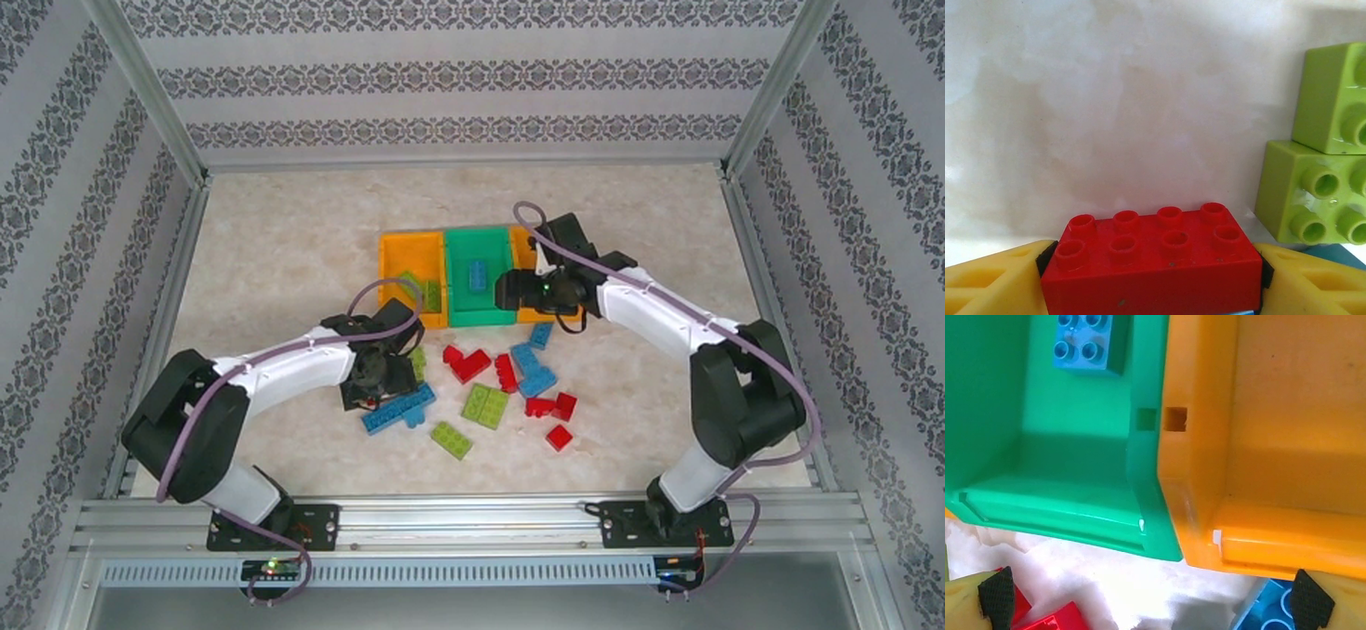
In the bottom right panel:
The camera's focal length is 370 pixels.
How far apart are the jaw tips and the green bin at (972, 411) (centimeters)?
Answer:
13.7 centimeters.
